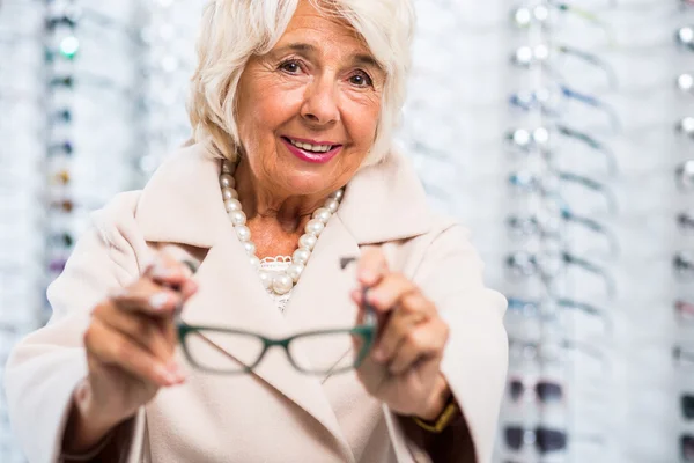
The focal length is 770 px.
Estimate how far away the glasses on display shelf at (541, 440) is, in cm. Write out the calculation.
Endpoints: (503, 437), (567, 438)
Real size ≈ 22.7 cm
Apparent size = √((567 - 503)² + (438 - 437)²) = 64 px
Depth = focal length × real size / apparent size = 770 × 22.7 / 64 = 273.1 cm
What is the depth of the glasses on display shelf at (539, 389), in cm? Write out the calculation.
Endpoints: (508, 389), (563, 391)
Real size ≈ 19.6 cm
Apparent size = √((563 - 508)² + (391 - 389)²) = 55 px
Depth = focal length × real size / apparent size = 770 × 19.6 / 55 = 274.4 cm
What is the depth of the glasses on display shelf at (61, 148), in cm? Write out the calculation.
Endpoints: (47, 147), (72, 148)
Real size ≈ 9.8 cm
Apparent size = √((72 - 47)² + (148 - 147)²) = 25 px
Depth = focal length × real size / apparent size = 770 × 9.8 / 25 = 301.8 cm
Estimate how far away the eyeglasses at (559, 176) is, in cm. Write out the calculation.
Endpoints: (509, 175), (614, 201)
Real size ≈ 39.6 cm
Apparent size = √((614 - 509)² + (201 - 175)²) = 108 px
Depth = focal length × real size / apparent size = 770 × 39.6 / 108 = 282.3 cm
